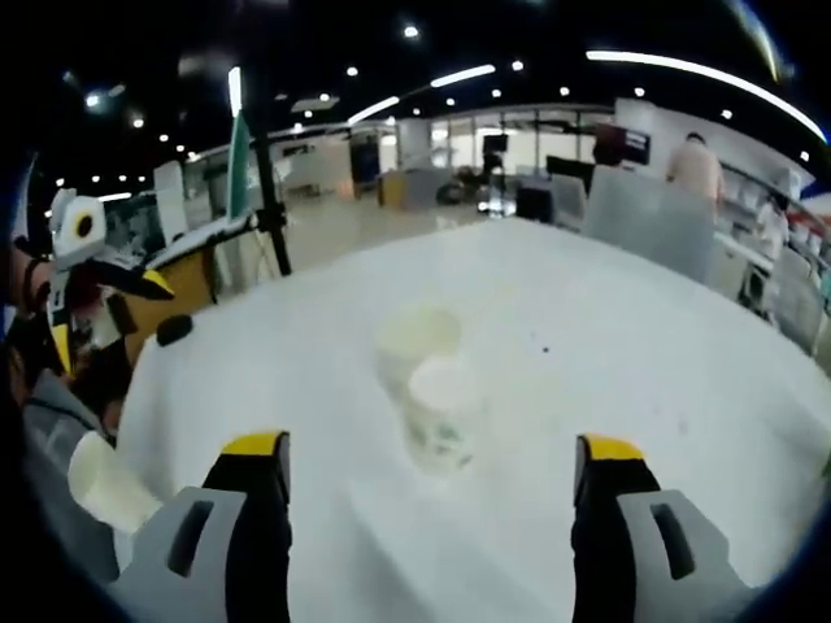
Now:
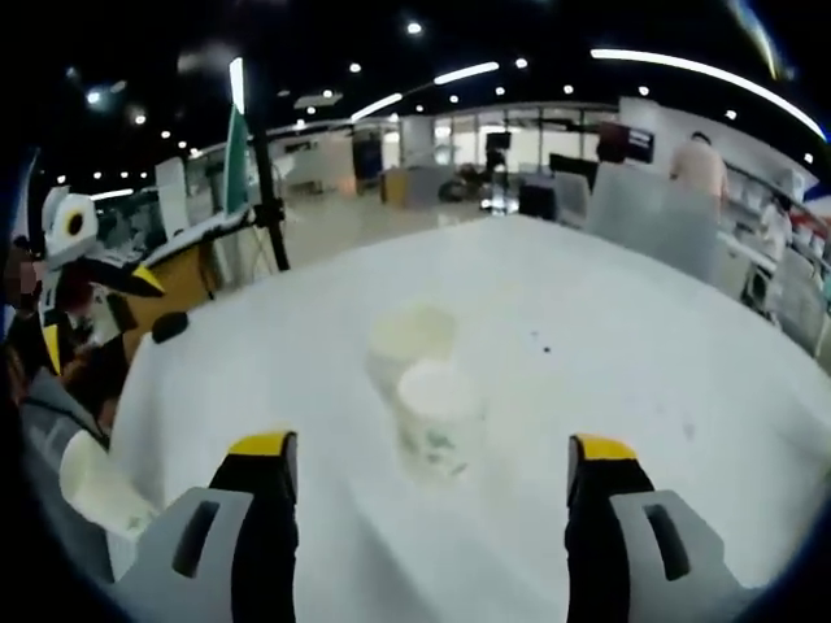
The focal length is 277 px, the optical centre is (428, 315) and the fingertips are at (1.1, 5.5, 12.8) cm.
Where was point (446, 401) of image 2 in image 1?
[454, 396]
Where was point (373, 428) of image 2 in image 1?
[381, 425]
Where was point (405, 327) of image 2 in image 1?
[413, 328]
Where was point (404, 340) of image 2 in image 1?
[410, 340]
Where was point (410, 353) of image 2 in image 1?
[417, 352]
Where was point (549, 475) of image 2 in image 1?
[552, 473]
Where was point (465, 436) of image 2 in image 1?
[472, 430]
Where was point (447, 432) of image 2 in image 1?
[455, 425]
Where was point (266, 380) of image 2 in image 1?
[274, 381]
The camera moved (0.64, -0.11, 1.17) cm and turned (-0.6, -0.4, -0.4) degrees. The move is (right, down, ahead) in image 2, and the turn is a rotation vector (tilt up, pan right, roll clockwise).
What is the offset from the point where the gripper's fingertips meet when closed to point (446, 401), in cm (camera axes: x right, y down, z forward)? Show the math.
Match in image 1: (454, 396)
Lens distortion: small
Without the rotation = (454, 396) rotated by (0.6, 0.4, 0.4) degrees = (455, 393)
Parallax in x = 455 - 446 = 9 px, too small to triangulate
Depth ≈ 15.1 cm
Right of the camera ≈ 1.0 cm
Down from the camera ≈ 4.9 cm
From the fingertips = (right, down, depth) - fingertips = (1.0, 4.9, 15.1) - (1.1, 5.5, 12.8) = (-0.1, -0.6, 2.3) cm
Between the fingers? no
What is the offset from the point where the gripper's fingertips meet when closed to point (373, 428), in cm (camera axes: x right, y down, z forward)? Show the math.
Match in image 1: (381, 425)
Lens distortion: small
Without the rotation = (381, 425) rotated by (0.6, 0.4, 0.4) degrees = (382, 421)
Parallax in x = 382 - 373 = 9 px, too small to triangulate
Depth ≈ 22.1 cm
Right of the camera ≈ -4.8 cm
Down from the camera ≈ 9.8 cm
From the fingertips = (right, down, depth) - fingertips = (-4.8, 9.8, 22.1) - (1.1, 5.5, 12.8) = (-5.9, 4.3, 9.3) cm
Between the fingers? no
